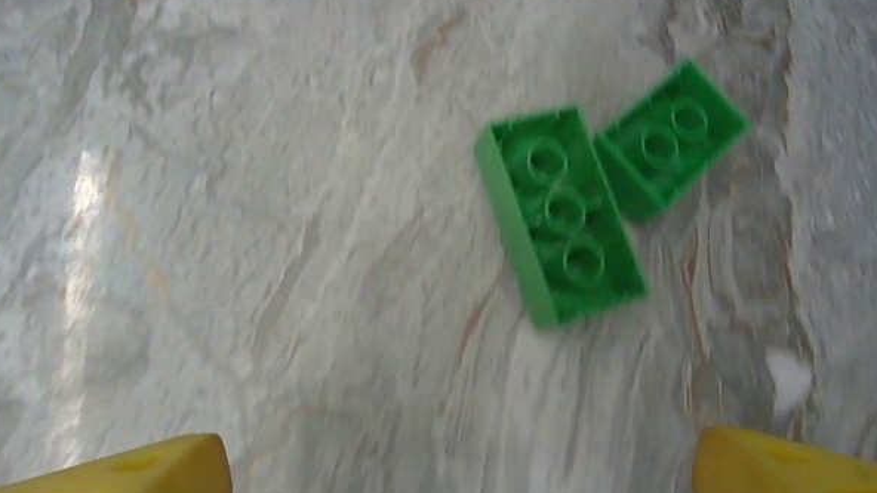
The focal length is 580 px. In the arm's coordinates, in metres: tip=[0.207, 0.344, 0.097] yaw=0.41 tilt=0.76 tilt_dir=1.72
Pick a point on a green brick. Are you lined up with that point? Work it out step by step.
Green brick: at (565, 236)
Spot straight below the gripper: (398, 439)
Error right in the picture ≈ 0.046 m
Error up in the picture ≈ 0.058 m
Picture right, in the arm's axes = (cos(yaw), sin(yaw)) = (cos(0.41), sin(0.41)) = (0.917, 0.399)
Picture up, in the arm's axes = (-sin(yaw), cos(yaw)) = (-0.399, 0.917)
Move = error right · picture right + error up · picture up = 0.046 · (0.917, 0.399) + 0.058 · (-0.399, 0.917) = (0.019, 0.072) m
Goal = tip + move = (0.207, 0.344) + (0.019, 0.072) = (0.226, 0.416) m
Distance to move = √(0.019² + 0.072²) = 0.074 m
Lined up (within 0.02 m)? 0.074 ≥ 0.02, so no
